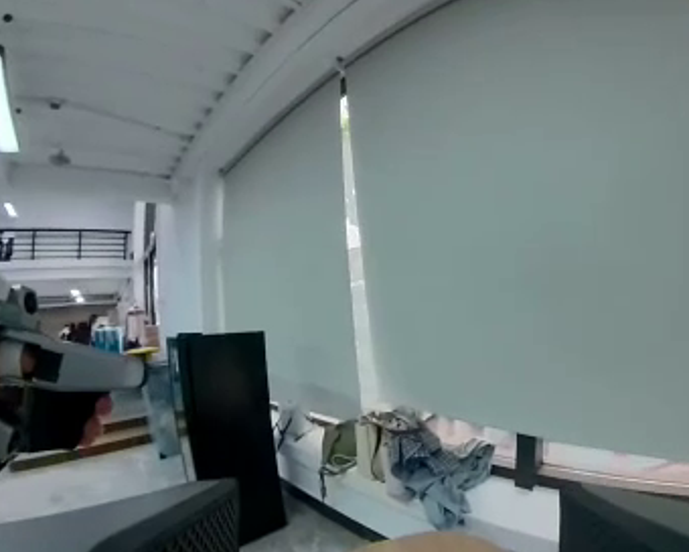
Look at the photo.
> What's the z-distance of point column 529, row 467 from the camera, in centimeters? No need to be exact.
85 cm.
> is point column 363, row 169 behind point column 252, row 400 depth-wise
Yes.
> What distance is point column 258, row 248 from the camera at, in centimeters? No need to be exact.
242 cm.
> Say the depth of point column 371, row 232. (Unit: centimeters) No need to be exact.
151 cm.
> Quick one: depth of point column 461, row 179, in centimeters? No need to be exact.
116 cm.
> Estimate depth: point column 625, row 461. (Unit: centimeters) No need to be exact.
72 cm.
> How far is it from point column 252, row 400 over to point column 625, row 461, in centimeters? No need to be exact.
166 cm.
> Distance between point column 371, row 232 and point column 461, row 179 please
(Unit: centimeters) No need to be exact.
51 cm.
